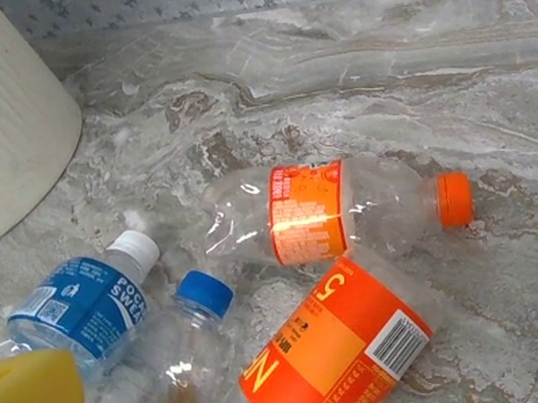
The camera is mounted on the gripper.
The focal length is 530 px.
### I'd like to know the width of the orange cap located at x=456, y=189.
18mm

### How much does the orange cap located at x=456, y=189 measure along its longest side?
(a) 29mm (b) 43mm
(a) 29mm

